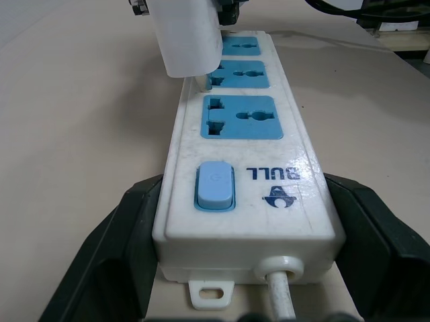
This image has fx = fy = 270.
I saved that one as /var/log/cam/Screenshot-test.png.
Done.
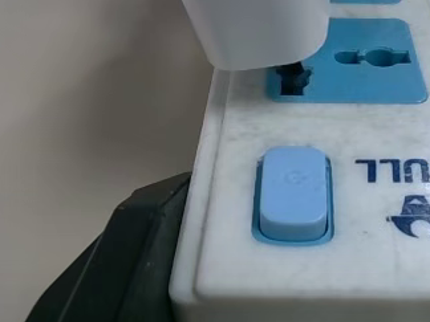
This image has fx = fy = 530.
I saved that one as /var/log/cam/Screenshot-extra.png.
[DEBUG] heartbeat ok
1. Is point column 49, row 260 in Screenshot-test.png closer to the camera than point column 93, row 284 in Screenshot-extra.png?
No.
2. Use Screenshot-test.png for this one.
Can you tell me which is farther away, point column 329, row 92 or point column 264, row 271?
Point column 329, row 92.
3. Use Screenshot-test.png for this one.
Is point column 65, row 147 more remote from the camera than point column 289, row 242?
Yes.
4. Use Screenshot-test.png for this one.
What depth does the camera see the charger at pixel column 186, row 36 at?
Around 9.3 centimetres.
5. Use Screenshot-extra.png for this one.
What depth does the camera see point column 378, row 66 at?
Around 11.1 centimetres.
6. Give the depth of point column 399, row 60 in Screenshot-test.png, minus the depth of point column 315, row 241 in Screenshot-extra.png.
15.0 centimetres.
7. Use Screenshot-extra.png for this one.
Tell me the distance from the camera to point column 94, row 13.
Around 19.8 centimetres.
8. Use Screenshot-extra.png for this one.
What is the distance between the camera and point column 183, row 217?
Around 8.8 centimetres.
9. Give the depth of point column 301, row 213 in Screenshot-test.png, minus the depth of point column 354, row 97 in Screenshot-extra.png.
-2.2 centimetres.
